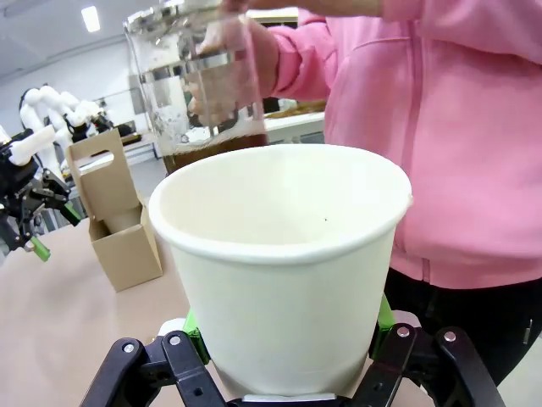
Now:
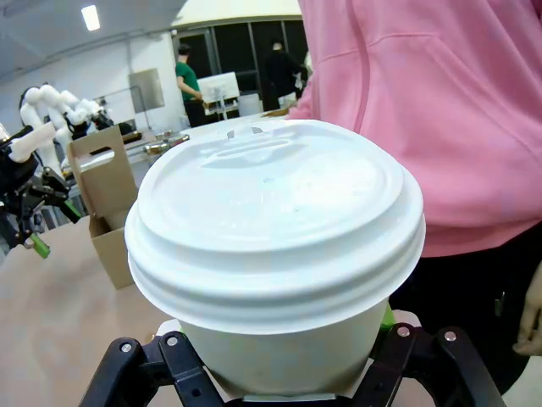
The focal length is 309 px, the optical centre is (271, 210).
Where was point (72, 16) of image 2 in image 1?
[72, 17]
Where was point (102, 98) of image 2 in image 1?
[102, 100]
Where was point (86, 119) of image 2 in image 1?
[86, 121]
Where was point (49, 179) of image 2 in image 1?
[49, 182]
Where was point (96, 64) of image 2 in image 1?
[96, 65]
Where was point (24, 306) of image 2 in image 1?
[25, 308]
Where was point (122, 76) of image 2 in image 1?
[122, 77]
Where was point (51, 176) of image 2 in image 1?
[51, 179]
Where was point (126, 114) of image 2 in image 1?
[126, 115]
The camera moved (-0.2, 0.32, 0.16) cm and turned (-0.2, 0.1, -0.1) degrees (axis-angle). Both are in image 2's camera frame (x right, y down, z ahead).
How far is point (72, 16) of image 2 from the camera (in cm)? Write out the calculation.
Same point in image 1: (72, 17)
Lens distortion: too large to triangulate
Depth ≈ 337.6 cm
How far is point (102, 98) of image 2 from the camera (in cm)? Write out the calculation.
Same point in image 1: (102, 100)
Lens distortion: too large to triangulate
Depth ≈ 512.5 cm
